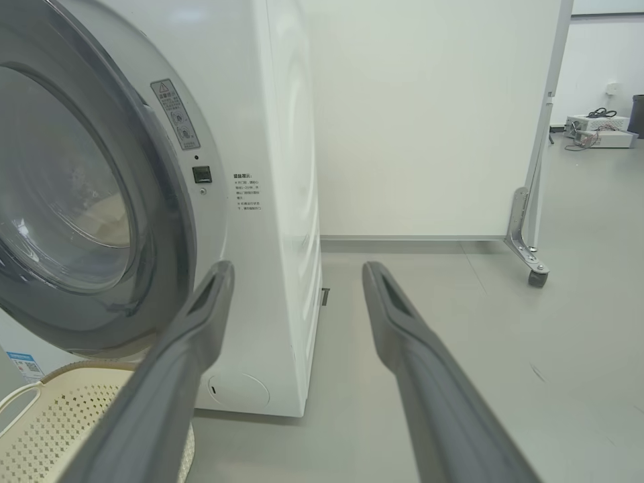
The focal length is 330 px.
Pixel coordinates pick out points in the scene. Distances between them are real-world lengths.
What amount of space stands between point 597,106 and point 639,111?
1.219 ft

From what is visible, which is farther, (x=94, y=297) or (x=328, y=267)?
(x=328, y=267)

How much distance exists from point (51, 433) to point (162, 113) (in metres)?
0.59

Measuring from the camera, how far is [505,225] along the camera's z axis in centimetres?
111.1

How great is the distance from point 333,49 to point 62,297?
893mm

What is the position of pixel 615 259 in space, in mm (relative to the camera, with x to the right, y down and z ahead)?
(947, 59, 1131)

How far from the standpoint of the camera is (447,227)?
1.12 m

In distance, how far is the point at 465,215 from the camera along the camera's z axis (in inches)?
43.53

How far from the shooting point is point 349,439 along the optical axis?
58.1cm

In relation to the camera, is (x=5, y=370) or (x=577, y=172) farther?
(x=577, y=172)

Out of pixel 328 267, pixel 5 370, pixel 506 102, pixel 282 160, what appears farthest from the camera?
pixel 328 267

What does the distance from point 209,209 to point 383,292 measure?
0.38 metres

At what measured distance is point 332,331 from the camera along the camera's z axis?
0.86 metres

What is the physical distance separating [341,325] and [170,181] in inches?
26.34

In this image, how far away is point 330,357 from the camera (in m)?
0.77

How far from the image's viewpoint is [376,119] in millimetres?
1009

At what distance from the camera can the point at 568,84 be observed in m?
3.30

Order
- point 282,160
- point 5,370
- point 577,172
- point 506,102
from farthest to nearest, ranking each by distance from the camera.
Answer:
point 577,172
point 506,102
point 5,370
point 282,160

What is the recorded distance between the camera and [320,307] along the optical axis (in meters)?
0.95

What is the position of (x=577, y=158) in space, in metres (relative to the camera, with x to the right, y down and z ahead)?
(1.754, -0.565, 2.449)

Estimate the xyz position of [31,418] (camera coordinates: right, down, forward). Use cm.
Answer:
(-49.4, 30.1, 47.4)

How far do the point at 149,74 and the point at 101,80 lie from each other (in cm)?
10.2

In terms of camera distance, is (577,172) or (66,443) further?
(577,172)
